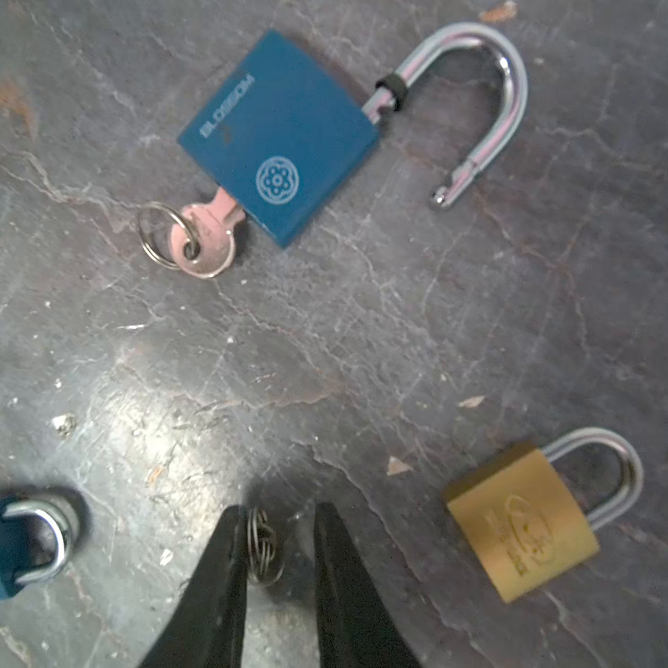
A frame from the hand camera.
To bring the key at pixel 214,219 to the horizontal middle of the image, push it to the right.
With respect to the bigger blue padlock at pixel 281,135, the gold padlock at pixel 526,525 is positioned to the right in the frame.
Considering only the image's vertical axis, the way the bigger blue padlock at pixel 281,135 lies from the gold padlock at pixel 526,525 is up.
